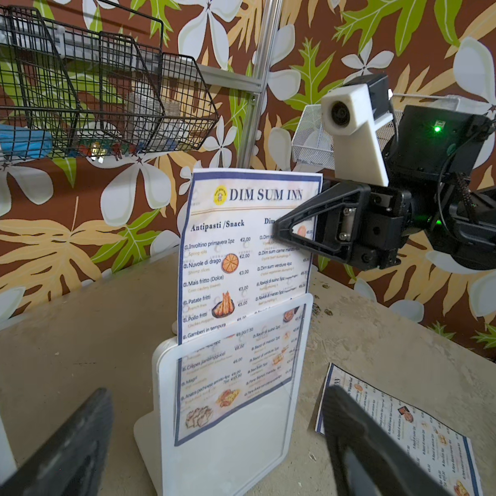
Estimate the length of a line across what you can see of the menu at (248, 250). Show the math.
Actual size ≈ 10.8 cm
Edge pixels: (245, 316), (253, 171)
Size in the image = √((253 − 245)² + (316 − 171)²) = 145 px
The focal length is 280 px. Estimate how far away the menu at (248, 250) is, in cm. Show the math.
Depth = focal length × actual size ÷ size in the image = 280 × 10.8 ÷ 145 = 20.9 cm
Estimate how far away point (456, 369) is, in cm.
53.0
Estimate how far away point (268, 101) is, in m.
0.78
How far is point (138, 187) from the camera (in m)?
0.60
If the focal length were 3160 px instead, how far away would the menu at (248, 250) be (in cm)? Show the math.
Depth = focal length × actual size ÷ size in the image = 3160 × 10.8 ÷ 145 = 235.4 cm
